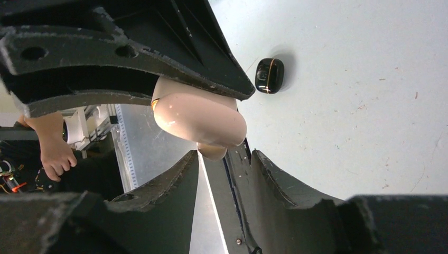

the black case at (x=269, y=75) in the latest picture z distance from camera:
0.338 meters
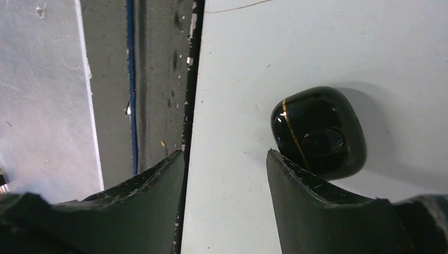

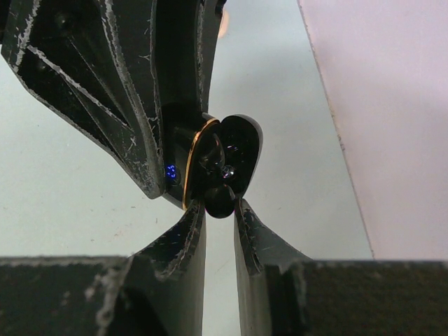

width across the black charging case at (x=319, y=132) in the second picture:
0.044 meters
